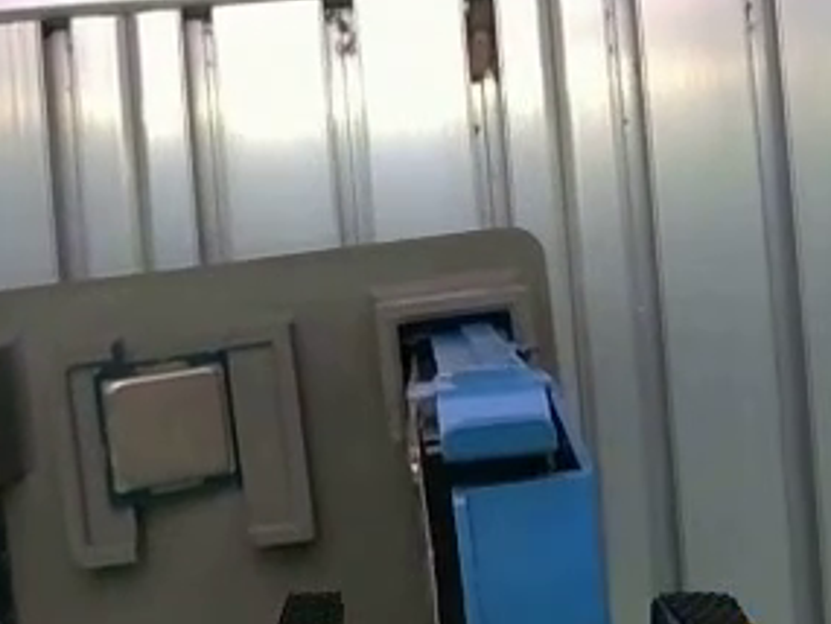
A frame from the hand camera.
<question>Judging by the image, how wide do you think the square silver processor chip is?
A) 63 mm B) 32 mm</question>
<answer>B)</answer>
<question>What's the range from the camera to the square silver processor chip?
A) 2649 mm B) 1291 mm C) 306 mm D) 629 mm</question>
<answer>C)</answer>
